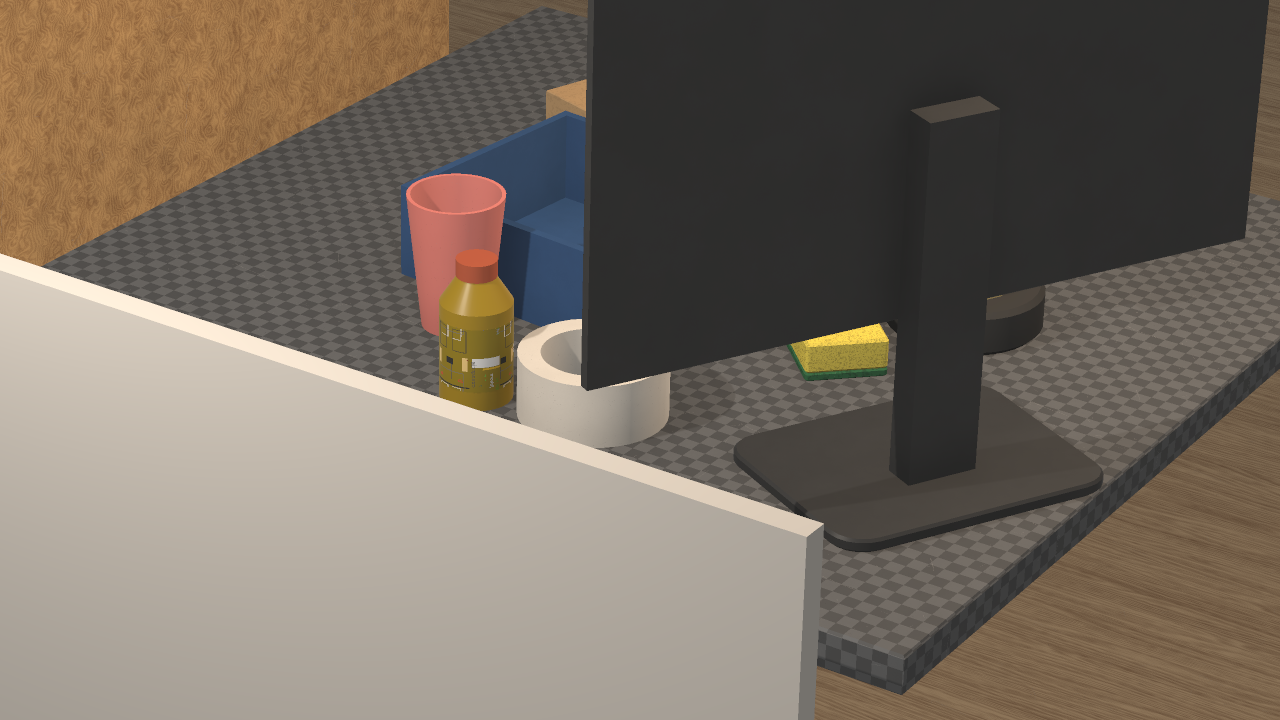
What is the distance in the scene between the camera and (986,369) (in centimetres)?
285.1

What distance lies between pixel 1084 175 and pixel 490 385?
448mm

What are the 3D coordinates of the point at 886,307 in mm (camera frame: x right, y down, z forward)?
(167, -36, 2626)

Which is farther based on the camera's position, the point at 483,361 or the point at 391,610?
the point at 483,361

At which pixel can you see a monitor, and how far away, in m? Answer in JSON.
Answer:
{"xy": [897, 211], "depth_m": 2.597}

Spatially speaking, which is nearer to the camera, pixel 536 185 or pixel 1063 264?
pixel 1063 264

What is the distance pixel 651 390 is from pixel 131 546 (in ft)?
1.252

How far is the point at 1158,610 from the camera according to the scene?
4.073 meters

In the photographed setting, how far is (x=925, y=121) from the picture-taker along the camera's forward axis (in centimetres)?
255.1

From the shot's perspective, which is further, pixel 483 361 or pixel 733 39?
pixel 483 361

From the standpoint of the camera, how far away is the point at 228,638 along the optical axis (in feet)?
8.530

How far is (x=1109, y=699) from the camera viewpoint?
3.911m

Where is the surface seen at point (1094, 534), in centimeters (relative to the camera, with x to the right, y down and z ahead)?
(49.4, 18.9, 421.7)

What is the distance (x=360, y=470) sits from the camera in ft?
8.115

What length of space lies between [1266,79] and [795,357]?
2683 millimetres

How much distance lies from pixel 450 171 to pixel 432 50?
23.58 inches

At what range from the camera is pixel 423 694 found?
2.516 m

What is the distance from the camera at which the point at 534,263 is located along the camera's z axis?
9.444ft
